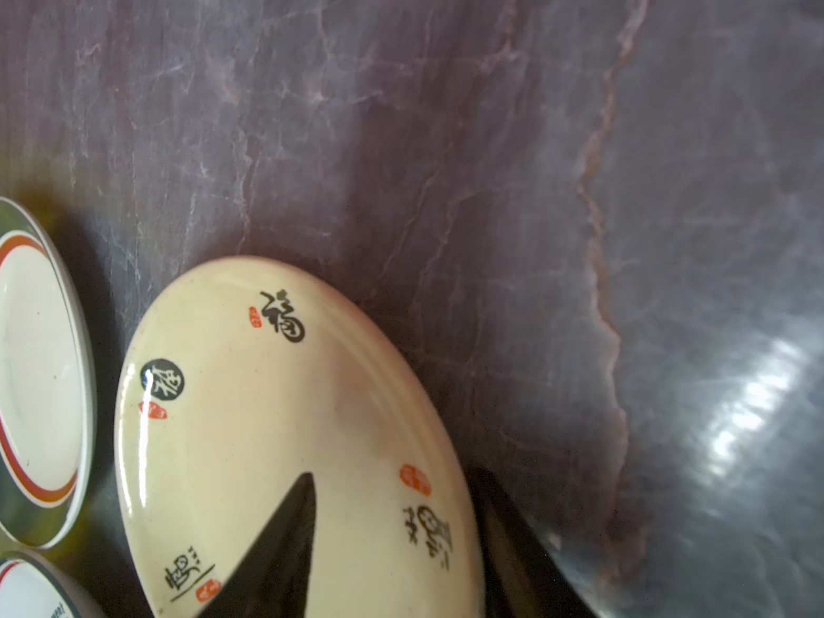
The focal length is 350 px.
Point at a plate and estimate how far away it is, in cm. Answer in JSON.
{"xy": [22, 372], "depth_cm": 21.7}
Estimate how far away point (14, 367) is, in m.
0.221
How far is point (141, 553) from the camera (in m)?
0.135
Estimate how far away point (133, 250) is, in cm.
16.6
